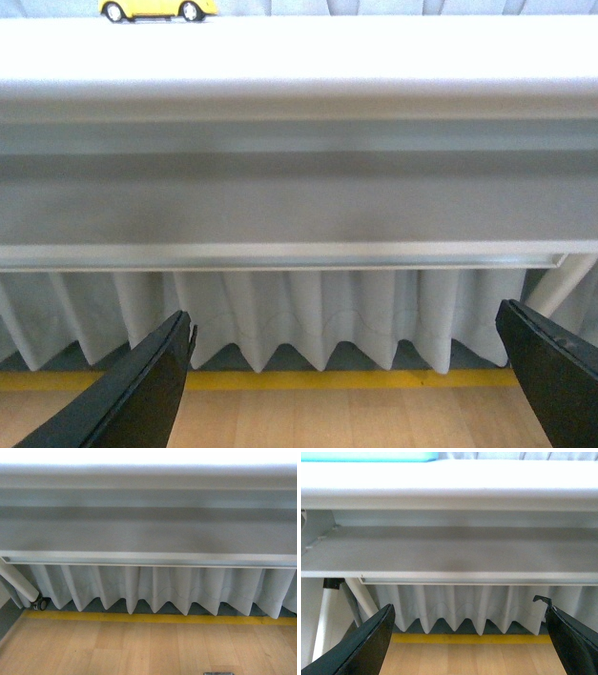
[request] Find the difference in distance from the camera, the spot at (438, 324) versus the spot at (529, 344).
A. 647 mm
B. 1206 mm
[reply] A. 647 mm
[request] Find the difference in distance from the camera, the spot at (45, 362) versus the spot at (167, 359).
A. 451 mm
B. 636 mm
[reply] B. 636 mm
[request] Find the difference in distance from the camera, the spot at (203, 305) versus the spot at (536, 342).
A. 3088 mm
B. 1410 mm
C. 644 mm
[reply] C. 644 mm
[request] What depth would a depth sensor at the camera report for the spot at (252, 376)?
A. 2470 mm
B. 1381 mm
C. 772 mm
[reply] C. 772 mm
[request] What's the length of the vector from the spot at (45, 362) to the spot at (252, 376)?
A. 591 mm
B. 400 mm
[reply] B. 400 mm
